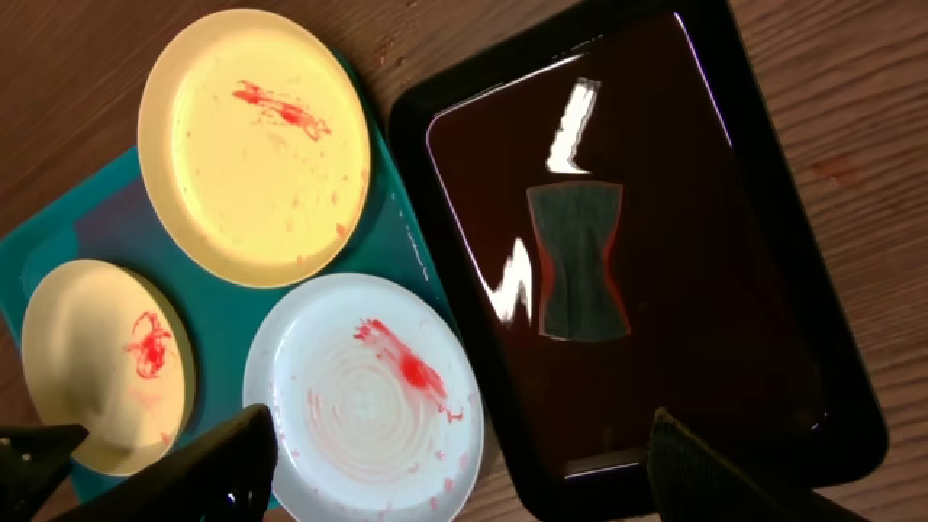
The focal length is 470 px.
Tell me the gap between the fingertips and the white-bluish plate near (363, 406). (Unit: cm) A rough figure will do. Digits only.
26
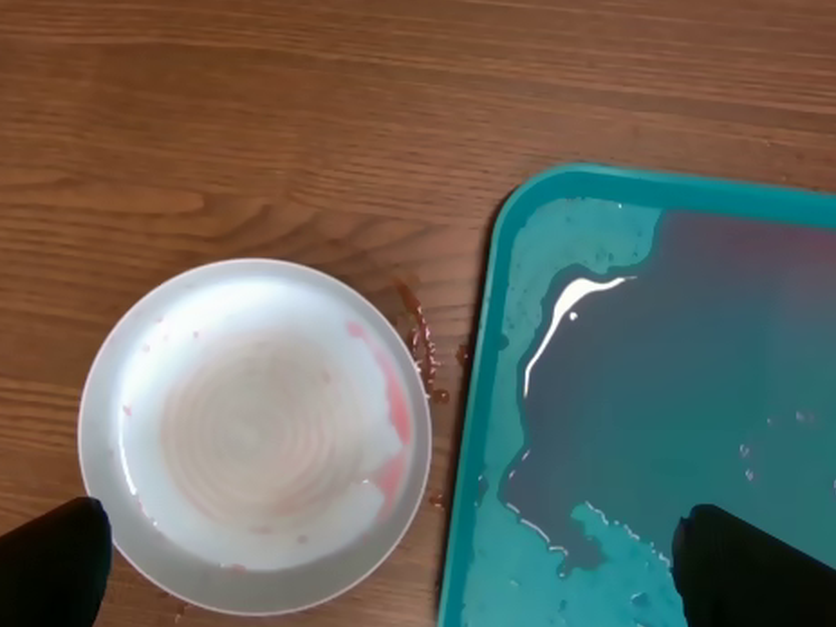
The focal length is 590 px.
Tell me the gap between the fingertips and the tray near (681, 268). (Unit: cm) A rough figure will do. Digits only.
29
